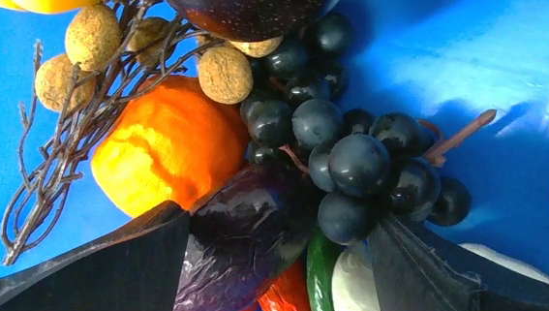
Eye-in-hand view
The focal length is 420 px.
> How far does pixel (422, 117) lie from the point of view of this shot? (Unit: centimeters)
Estimated at 15.8 cm.
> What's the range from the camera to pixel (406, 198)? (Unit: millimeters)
It's about 122 mm away.
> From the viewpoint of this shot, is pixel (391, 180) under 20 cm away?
Yes
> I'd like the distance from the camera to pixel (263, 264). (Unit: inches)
Depth: 5.6 in.
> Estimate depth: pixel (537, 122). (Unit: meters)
I'd estimate 0.133 m.
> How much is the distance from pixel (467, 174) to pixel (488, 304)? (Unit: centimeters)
9.5 cm
